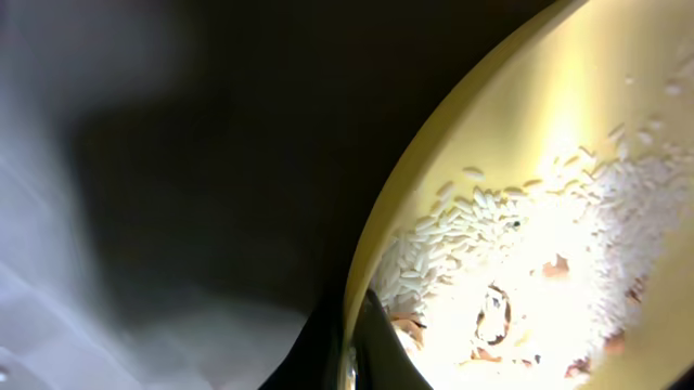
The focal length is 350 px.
- How far apart, point to point, are the spot at x=182, y=65 and the spot at x=534, y=335 in cm? Write numbers in words.
- Thirteen centimetres.
- Is the gap between the camera and the spot at x=561, y=243 smaller than 20 centimetres?
- Yes.
- How long would a straight line from the spot at x=577, y=187 to the spot at x=561, y=243 be in cm? Write numbers in words.
- Two centimetres.
